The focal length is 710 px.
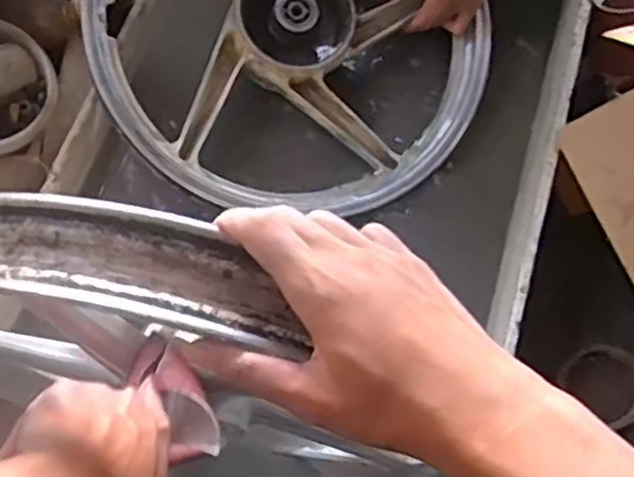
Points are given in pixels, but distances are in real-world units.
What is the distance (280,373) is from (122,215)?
4.10 inches

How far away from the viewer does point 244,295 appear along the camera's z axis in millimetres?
326

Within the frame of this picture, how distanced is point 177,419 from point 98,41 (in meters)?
0.44

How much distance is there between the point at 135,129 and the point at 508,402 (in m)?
0.55

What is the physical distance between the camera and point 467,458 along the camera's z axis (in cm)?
26.4

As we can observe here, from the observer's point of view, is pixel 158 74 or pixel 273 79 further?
pixel 158 74

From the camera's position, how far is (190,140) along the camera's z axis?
74.3 cm

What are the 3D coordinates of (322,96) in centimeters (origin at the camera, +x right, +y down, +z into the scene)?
(0.5, -15.8, 79.3)

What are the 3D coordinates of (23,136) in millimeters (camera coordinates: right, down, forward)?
(-312, -108, 726)

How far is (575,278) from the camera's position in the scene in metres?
0.79

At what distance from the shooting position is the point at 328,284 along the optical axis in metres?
0.29

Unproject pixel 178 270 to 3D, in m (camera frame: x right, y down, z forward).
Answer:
(-0.064, 0.015, 0.322)

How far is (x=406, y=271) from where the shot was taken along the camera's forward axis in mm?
311

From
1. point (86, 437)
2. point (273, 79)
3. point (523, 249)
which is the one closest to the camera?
point (86, 437)

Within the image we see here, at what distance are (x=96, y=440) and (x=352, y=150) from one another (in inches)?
20.36

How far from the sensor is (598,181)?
69.9cm

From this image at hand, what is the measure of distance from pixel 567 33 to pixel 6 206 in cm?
65.1

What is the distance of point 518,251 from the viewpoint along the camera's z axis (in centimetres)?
69.5

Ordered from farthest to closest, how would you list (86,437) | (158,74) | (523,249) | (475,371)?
(158,74) → (523,249) → (86,437) → (475,371)

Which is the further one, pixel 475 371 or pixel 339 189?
pixel 339 189

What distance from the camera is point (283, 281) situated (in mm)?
295

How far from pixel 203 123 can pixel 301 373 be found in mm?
500
